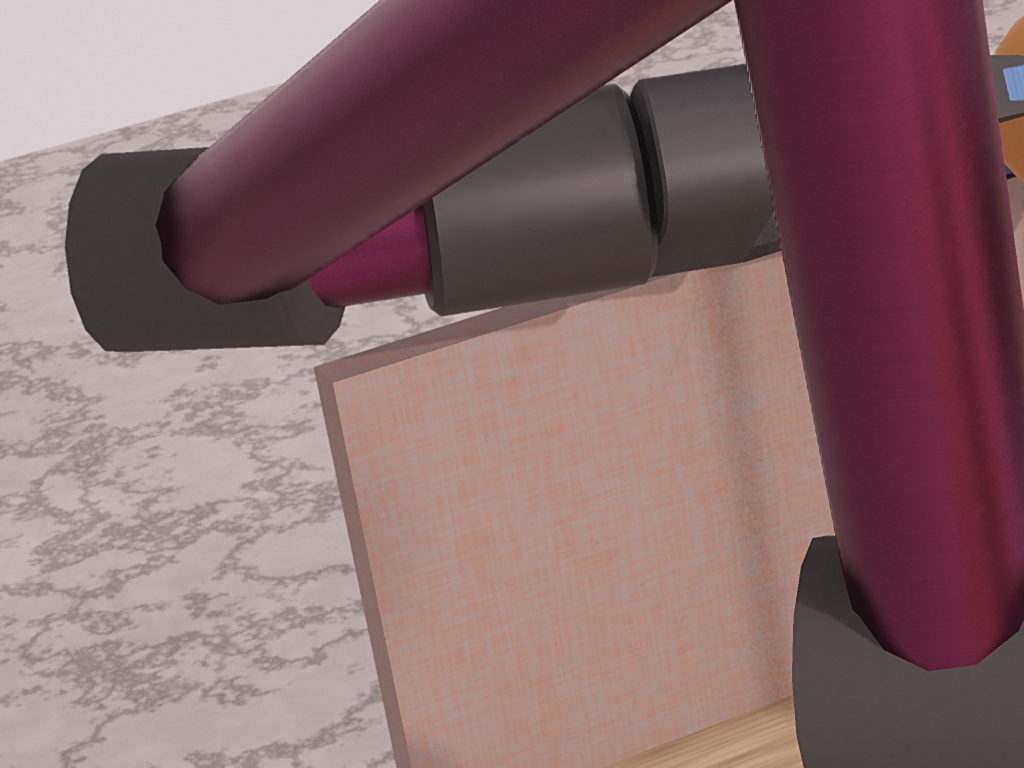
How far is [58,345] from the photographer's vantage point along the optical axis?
3996 millimetres

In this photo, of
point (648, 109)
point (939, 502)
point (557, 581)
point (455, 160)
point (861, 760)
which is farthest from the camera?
point (557, 581)

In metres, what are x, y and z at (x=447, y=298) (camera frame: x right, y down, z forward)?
(-0.021, -0.028, 0.883)

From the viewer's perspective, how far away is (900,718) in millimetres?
648

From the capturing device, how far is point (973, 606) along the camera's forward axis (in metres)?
0.632

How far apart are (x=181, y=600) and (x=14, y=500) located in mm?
454

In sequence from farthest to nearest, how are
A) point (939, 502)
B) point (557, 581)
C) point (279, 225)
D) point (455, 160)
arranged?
1. point (557, 581)
2. point (279, 225)
3. point (455, 160)
4. point (939, 502)

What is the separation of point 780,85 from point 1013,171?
388 mm

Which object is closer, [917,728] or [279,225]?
[917,728]

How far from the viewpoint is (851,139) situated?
56.2 centimetres

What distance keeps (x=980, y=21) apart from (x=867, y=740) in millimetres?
187

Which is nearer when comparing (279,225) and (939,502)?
(939,502)

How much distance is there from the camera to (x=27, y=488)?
350.8cm

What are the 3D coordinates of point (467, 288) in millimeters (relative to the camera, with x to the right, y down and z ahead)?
(-15, -32, 881)

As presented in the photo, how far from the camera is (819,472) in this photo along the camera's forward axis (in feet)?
3.383

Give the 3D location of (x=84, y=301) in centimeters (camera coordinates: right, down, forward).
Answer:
(-14.1, -2.7, 87.6)

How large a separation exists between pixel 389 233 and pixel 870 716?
0.949ft

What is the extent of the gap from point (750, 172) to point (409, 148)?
0.622 feet

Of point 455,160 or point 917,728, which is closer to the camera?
point 917,728

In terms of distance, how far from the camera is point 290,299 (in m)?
0.862

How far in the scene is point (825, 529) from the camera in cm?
104.0

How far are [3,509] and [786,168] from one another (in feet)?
9.761

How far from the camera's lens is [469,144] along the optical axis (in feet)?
2.283
